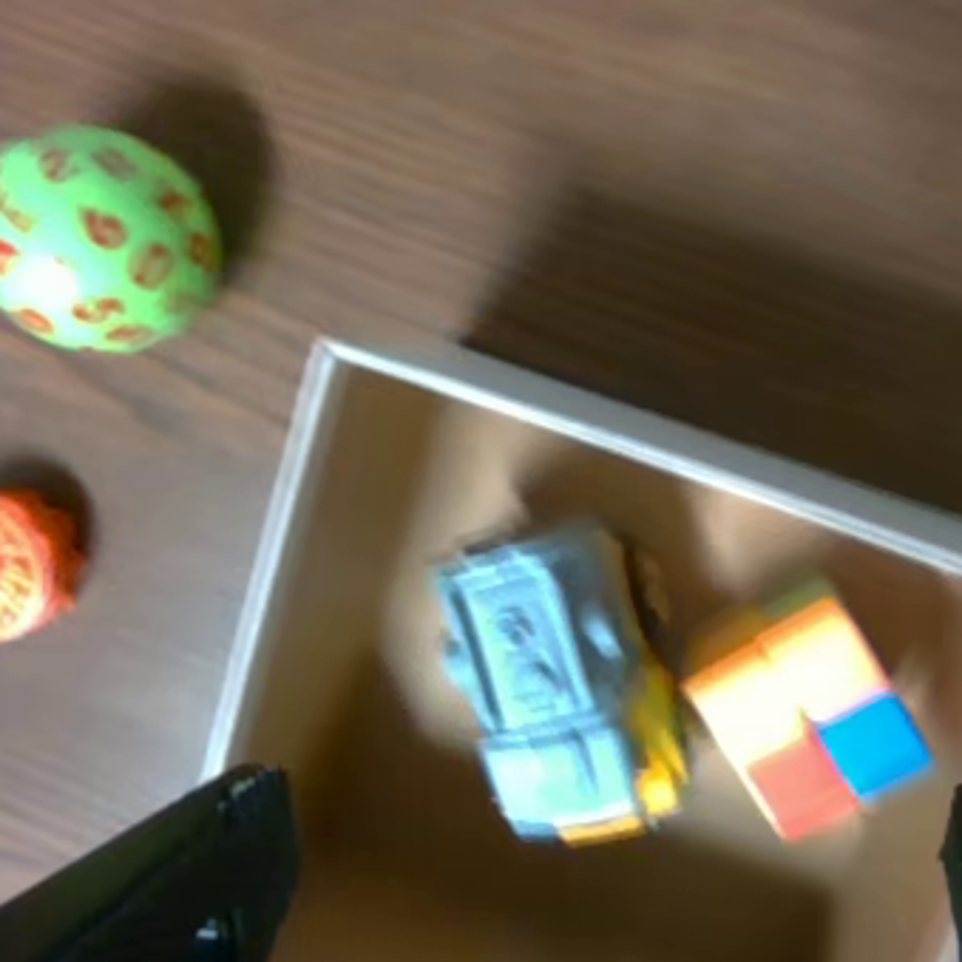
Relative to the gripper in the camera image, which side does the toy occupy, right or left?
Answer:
left
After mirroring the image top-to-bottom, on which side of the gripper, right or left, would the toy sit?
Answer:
left
